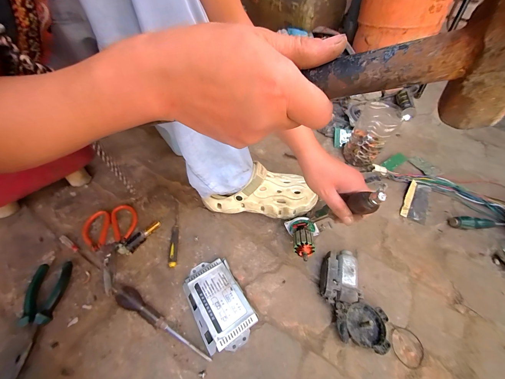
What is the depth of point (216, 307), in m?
0.397
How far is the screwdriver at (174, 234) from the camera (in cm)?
49.6
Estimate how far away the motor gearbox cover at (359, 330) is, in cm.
38.7
